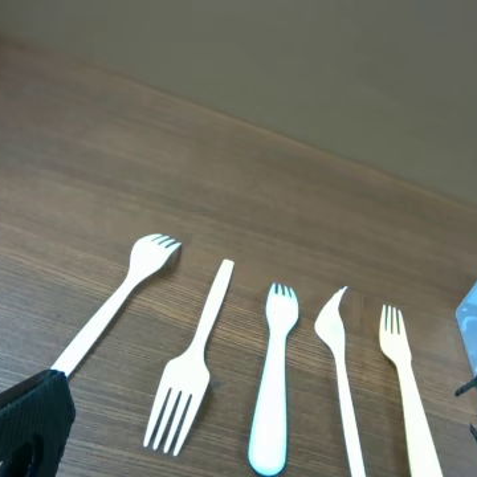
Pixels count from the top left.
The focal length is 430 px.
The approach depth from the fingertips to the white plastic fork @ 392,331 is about 0.218 m.
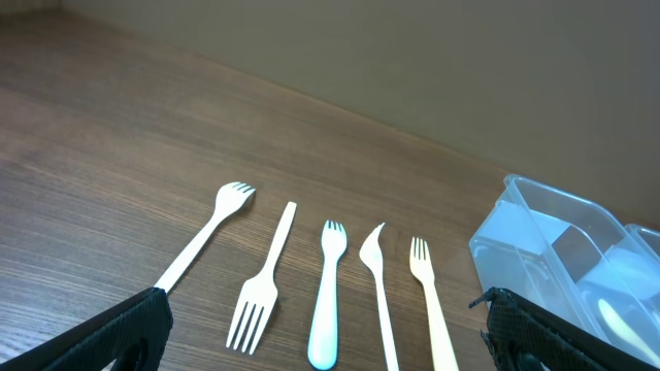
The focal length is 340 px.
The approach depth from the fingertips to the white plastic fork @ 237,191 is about 0.230 m.
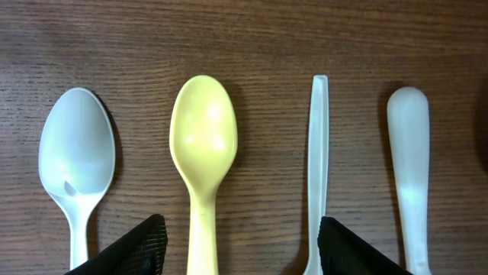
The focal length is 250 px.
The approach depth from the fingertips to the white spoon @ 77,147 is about 0.037 m.
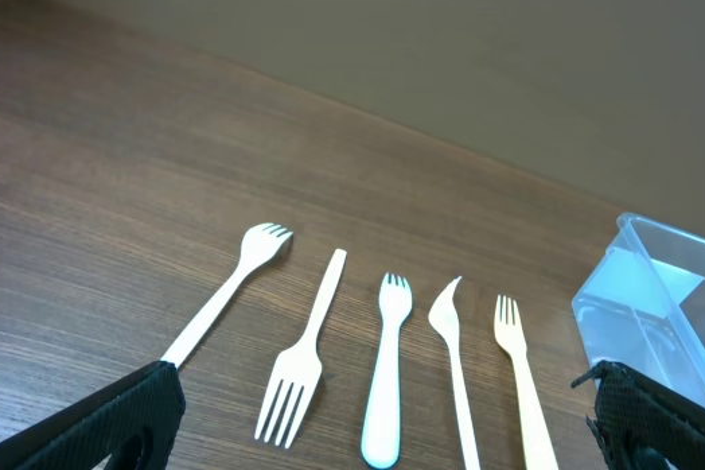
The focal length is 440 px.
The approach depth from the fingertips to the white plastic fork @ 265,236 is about 0.227 m.
